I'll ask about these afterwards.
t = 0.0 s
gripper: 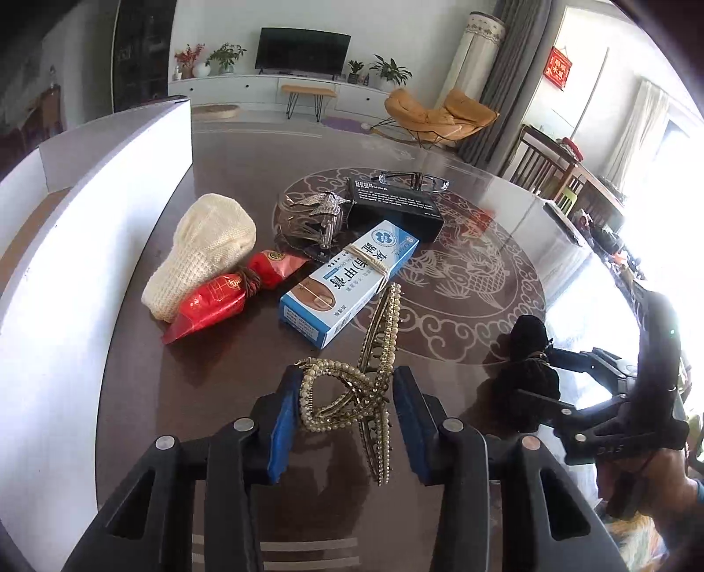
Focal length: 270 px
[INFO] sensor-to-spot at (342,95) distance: 204.8cm
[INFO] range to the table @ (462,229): 34.3cm
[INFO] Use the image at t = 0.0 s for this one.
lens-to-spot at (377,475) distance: 11.8cm
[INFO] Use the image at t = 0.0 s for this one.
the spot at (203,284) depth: 16.6cm
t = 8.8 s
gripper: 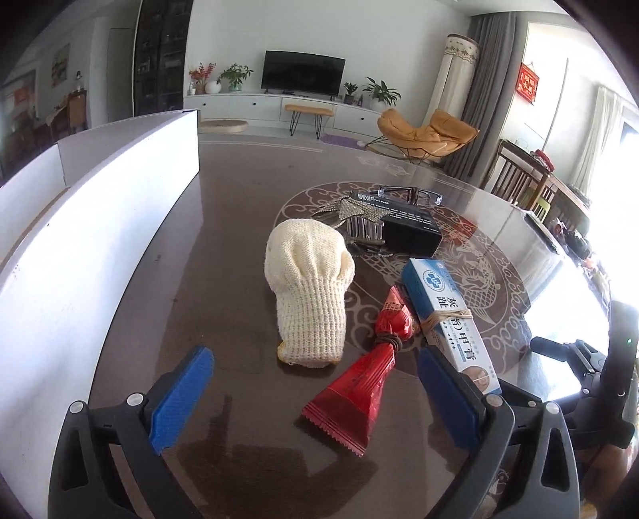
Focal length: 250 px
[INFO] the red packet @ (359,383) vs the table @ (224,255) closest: the red packet
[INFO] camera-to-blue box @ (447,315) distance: 17.1cm
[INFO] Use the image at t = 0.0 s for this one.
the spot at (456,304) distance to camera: 24.7cm
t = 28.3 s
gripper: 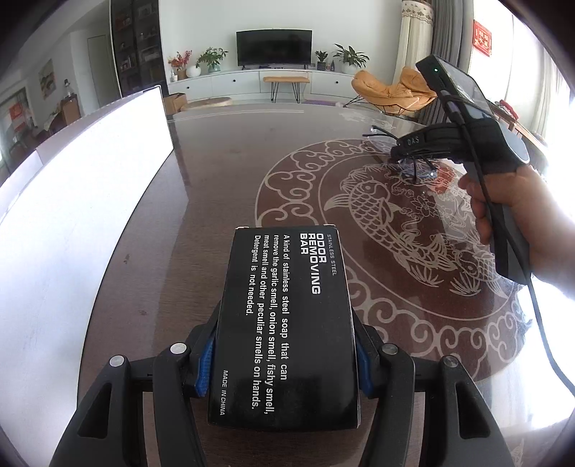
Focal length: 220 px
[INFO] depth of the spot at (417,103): 129.0cm
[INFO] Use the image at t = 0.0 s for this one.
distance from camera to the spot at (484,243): 33.5cm
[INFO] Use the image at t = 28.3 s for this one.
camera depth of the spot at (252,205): 17.7cm
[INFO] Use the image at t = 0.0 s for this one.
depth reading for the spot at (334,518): 12.2cm
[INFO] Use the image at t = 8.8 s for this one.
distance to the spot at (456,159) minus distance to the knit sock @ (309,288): 201.4cm
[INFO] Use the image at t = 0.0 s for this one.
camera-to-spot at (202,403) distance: 14.6cm
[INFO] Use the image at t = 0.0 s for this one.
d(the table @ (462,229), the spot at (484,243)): 3.7cm
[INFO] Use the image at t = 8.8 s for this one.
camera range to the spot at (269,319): 17.1cm
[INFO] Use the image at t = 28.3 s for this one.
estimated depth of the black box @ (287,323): 8.9cm
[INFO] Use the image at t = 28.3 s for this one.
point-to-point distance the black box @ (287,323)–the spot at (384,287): 7.5cm
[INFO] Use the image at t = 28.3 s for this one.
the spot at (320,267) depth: 10.8cm
